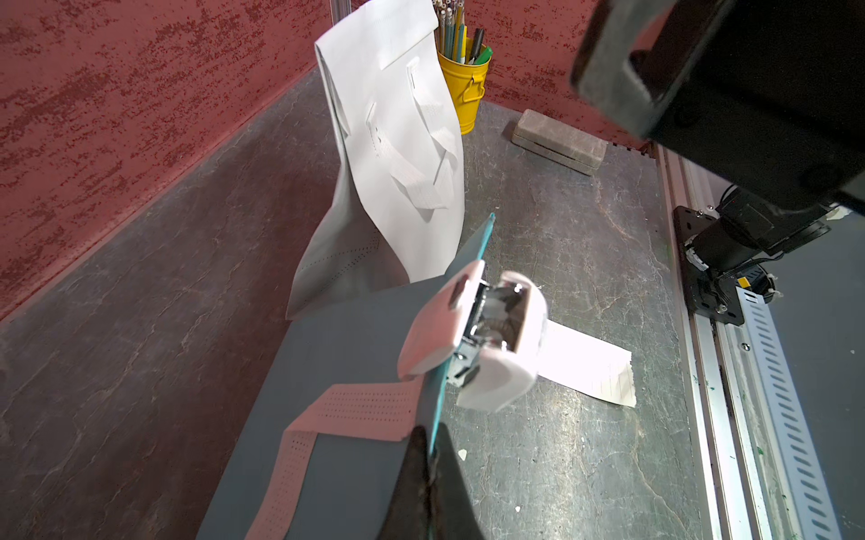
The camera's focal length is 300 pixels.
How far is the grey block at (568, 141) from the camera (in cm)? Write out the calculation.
Actual size ≈ 16.0 cm
Edge pixels: (518, 121), (603, 156)
Size in the image = √((603 - 518)² + (156 - 121)²) = 92 px
Depth = focal length · actual size / size in the image = 300 · 16.0 / 92 = 52.2 cm
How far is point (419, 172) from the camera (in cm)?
26.4
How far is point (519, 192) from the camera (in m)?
0.506
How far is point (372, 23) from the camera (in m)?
0.209
